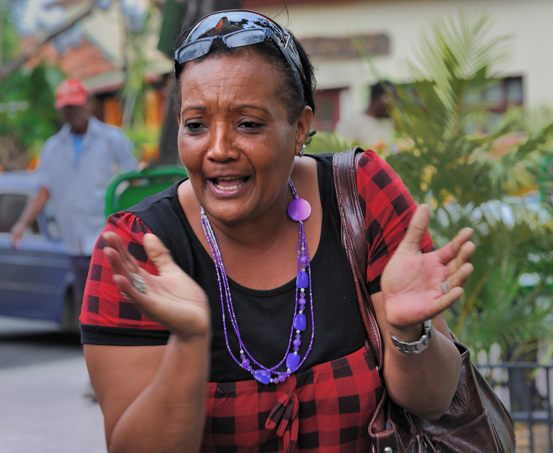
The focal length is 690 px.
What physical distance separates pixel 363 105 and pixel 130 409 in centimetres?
1281

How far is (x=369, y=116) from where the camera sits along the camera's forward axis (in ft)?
18.1

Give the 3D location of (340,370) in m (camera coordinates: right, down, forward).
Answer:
(0.17, 0.39, 1.87)

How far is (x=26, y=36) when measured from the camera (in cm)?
2436

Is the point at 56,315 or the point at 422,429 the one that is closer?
the point at 422,429

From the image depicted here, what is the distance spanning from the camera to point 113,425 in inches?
67.9

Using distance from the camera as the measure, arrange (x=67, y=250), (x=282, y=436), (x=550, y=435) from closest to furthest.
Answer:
(x=282, y=436) → (x=550, y=435) → (x=67, y=250)

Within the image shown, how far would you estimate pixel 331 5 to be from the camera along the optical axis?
14.5 metres

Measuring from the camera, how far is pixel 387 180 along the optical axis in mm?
1948

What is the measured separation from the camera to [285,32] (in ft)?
6.42

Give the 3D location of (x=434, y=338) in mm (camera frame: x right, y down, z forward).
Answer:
(402, 284, 1752)

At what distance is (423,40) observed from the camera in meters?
3.54

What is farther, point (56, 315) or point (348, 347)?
point (56, 315)

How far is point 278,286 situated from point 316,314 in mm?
132

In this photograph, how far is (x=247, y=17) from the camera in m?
1.91

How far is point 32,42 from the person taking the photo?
23.5 m

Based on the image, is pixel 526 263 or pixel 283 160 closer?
pixel 283 160

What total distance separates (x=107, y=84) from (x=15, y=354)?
13140 millimetres

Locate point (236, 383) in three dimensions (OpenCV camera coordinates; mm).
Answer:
(-107, 421, 1848)

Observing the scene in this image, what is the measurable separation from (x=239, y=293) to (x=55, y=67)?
45.2 feet

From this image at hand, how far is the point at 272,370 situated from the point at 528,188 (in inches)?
102

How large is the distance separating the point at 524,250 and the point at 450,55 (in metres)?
1.15

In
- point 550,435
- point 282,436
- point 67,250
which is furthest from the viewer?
point 67,250
